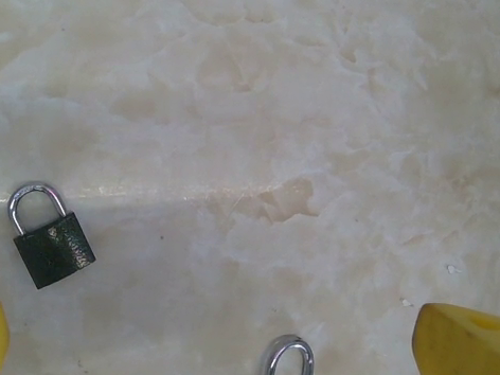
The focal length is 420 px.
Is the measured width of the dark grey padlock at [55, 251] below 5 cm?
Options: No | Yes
Yes
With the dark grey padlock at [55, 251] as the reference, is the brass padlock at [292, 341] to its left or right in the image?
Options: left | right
right
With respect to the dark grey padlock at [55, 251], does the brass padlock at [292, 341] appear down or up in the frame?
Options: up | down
down
